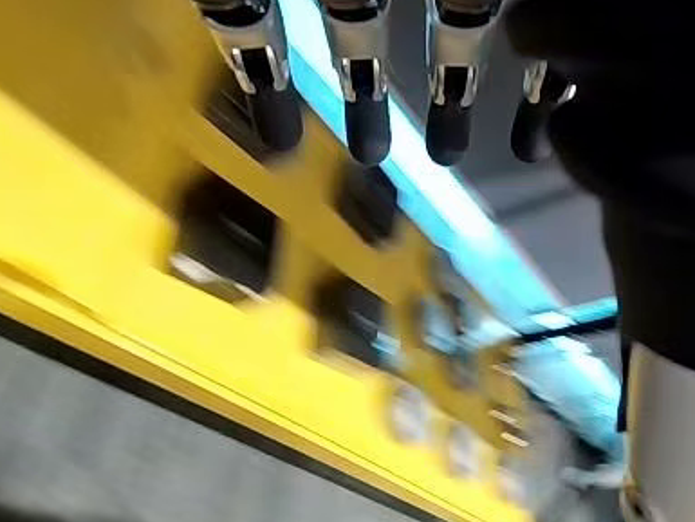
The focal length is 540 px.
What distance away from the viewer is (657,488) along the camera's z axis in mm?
96

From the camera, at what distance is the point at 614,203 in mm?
70

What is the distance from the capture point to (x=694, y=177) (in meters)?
0.061

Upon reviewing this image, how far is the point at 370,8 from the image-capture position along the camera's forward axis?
148 millimetres

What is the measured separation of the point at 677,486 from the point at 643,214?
5.8 centimetres

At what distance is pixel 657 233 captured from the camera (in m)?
0.067

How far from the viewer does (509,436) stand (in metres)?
0.886

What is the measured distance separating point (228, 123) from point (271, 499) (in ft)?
1.608

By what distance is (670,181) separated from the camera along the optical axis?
0.062m

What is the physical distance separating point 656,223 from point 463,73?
8.9 cm

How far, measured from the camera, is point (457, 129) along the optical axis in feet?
0.568

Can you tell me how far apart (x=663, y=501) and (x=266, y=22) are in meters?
0.127

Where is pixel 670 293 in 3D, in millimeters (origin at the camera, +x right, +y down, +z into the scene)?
(44, 4, 69)

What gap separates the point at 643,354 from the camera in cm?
8.0

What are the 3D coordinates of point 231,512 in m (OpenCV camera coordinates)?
(-0.141, 0.314, 0.703)

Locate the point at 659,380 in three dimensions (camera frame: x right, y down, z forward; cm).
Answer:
(5.0, 1.9, 8.0)
